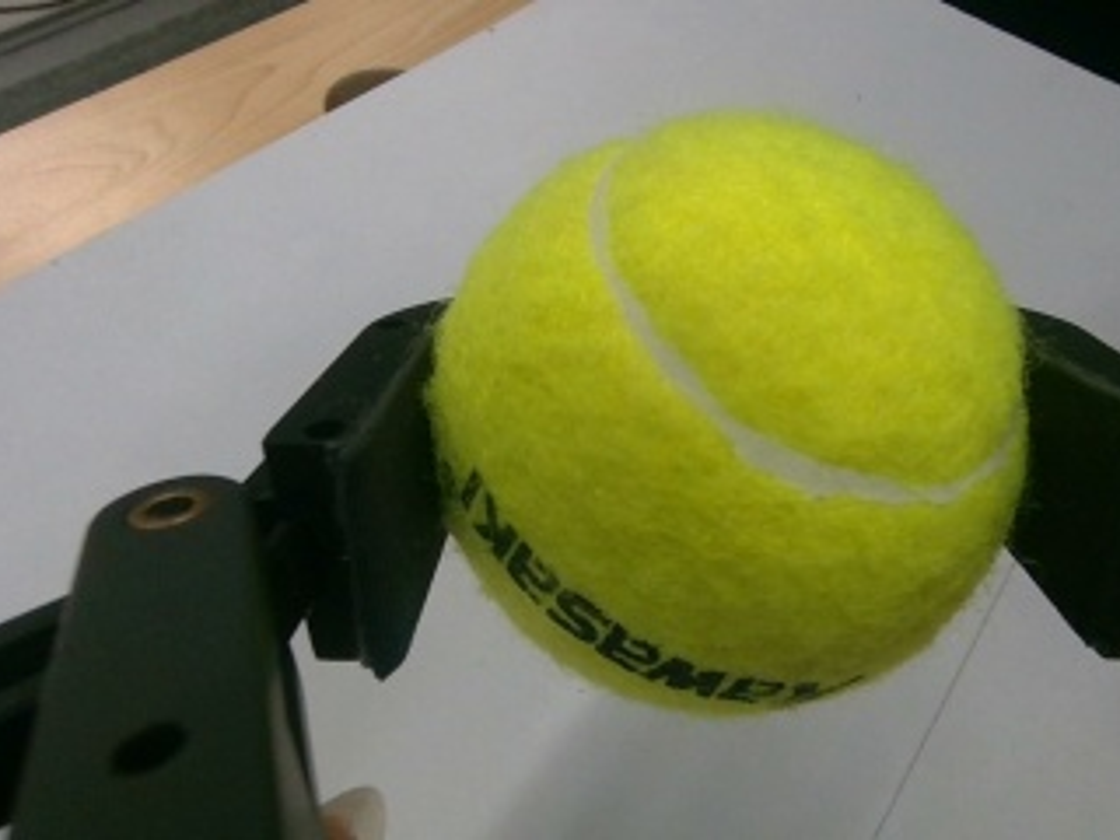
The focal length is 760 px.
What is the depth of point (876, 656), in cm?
7.9
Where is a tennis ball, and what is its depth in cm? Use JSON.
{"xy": [729, 407], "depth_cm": 6.9}
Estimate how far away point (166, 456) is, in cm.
21.3
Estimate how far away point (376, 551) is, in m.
0.081
